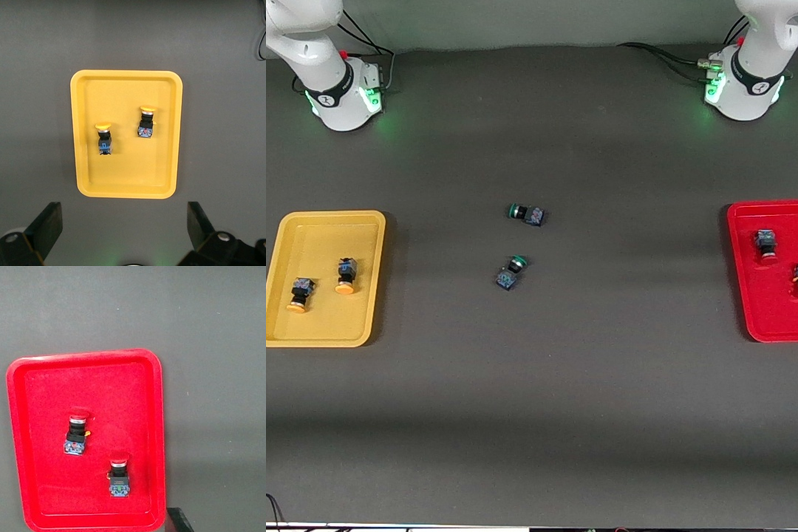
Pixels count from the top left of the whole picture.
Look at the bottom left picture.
jaw tip to the red tray located at <20, 456> distance: 41 cm
